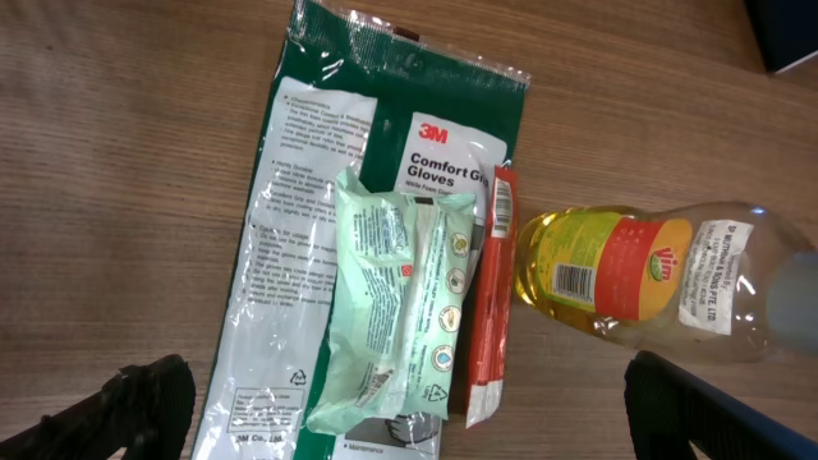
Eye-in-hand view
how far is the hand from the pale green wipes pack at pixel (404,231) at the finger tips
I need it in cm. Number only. 10.4
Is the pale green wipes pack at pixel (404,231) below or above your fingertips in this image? above
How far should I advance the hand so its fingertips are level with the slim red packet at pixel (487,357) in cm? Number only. 10.5
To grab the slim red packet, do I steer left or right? right
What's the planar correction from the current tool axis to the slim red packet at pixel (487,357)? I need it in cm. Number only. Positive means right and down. 4.3, 9.1
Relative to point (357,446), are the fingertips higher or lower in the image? higher
